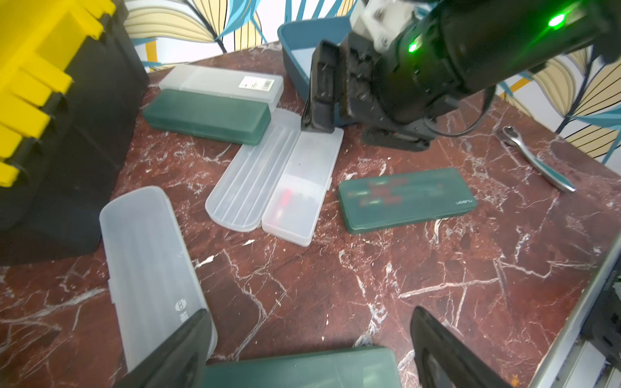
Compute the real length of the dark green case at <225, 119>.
about 20.1 cm
